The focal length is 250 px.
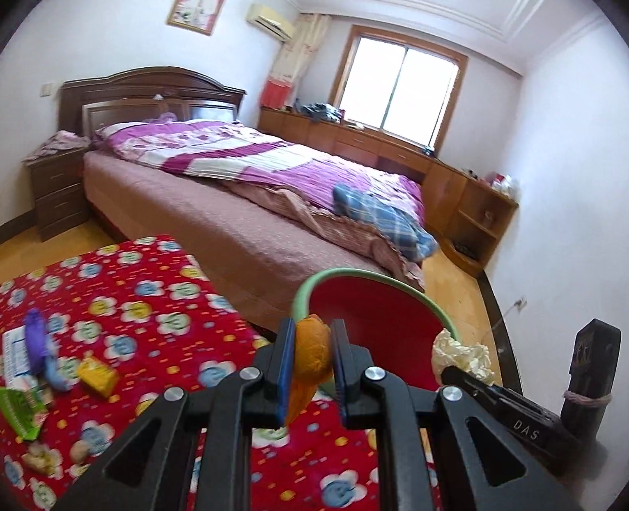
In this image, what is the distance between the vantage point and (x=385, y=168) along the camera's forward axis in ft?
8.962

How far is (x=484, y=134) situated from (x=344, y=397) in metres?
3.432

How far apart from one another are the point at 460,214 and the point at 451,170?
0.524m

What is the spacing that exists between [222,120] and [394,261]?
2.557 metres

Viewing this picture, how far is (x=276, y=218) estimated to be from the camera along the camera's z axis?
80.3 cm

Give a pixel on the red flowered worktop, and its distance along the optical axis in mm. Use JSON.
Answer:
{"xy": [147, 301], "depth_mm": 264}

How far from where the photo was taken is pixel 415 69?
2473 mm

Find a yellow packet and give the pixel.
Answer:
[97, 373]

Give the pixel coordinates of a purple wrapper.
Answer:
[36,338]

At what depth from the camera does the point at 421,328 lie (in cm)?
38.9

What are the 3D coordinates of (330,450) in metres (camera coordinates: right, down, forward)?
(0.014, 0.173, 0.176)

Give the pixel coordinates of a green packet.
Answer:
(17, 408)

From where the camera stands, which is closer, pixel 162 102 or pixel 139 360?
pixel 139 360

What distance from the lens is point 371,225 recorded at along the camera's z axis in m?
0.680

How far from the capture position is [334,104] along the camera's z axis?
2990mm

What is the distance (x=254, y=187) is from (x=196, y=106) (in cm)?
187.0

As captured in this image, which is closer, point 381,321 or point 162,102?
point 381,321

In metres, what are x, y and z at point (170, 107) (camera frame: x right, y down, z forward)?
(-1.254, -1.295, 1.661)

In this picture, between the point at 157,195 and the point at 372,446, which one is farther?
the point at 157,195

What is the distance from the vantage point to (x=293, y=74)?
107.95 inches

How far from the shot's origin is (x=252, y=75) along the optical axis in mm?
2472
